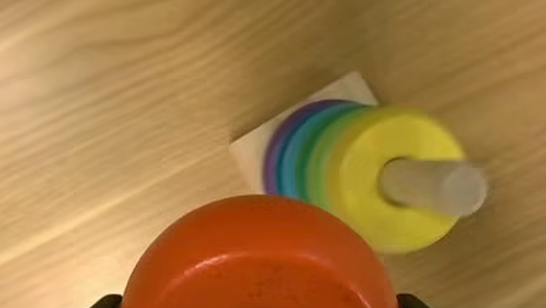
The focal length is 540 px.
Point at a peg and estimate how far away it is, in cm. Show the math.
Location: (439, 185)
Edges: (432, 211), (434, 160)
Apparent span = √((434 − 432)² + (211 − 160)²) = 51 px
Actual span ≈ 1.5 cm
Distance = focal length × actual span ÷ apparent span = 540 × 1.5 ÷ 51 = 15.9 cm
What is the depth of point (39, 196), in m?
0.306
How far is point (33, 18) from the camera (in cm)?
30.7
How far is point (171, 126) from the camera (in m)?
0.311
